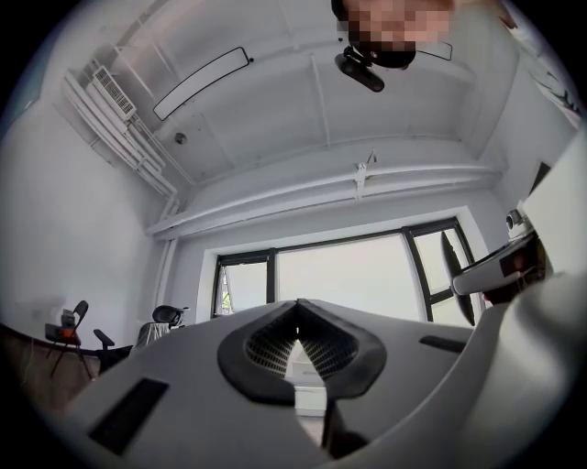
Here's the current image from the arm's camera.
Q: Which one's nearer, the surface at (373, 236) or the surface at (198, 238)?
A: The surface at (373, 236).
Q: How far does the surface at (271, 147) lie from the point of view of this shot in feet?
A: 6.1 ft.
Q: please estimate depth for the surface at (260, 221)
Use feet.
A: 5.2 ft.
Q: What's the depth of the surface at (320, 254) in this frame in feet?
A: 5.2 ft.
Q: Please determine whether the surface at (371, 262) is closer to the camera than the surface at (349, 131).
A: Yes.
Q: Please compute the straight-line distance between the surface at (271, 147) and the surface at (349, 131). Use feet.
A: 3.8 ft.
